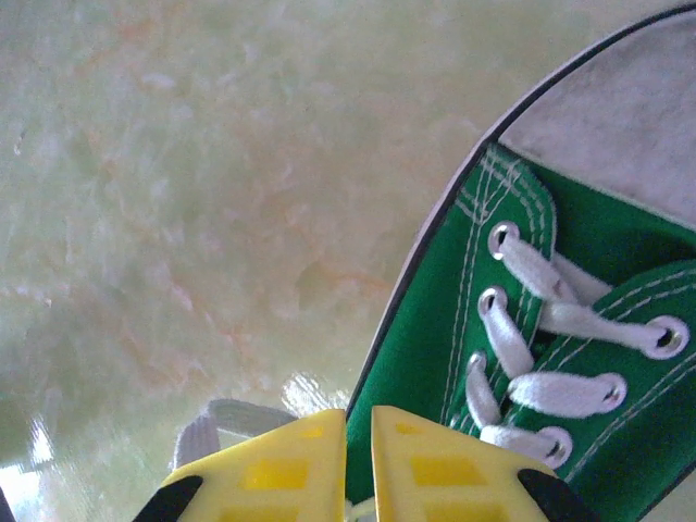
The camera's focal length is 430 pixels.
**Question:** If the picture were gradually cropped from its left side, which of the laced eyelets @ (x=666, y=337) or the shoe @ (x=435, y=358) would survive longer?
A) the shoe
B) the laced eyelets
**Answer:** B) the laced eyelets

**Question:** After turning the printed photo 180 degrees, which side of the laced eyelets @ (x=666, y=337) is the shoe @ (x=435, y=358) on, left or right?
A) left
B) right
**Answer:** B) right

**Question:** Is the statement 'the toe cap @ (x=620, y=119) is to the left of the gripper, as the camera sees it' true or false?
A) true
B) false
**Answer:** B) false

